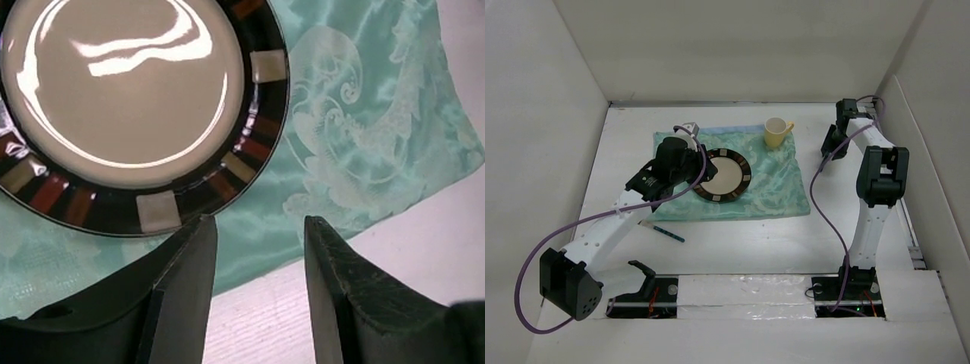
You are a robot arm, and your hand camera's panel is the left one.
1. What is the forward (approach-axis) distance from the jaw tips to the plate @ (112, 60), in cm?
17.4 centimeters
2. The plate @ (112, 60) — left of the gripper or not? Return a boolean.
true
